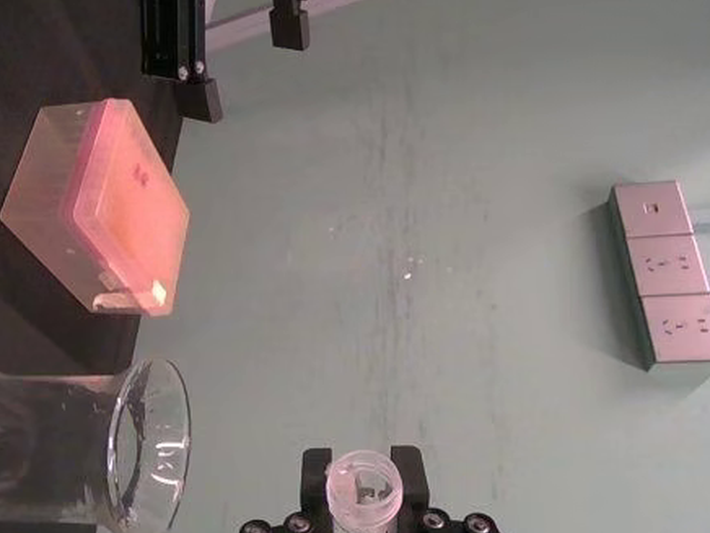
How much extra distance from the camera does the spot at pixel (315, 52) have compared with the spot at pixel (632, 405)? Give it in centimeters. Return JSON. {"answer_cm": 33.1}
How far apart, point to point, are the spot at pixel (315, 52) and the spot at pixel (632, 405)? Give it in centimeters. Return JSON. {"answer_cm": 74.9}
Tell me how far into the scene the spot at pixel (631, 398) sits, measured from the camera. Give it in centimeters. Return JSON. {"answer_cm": 78.1}
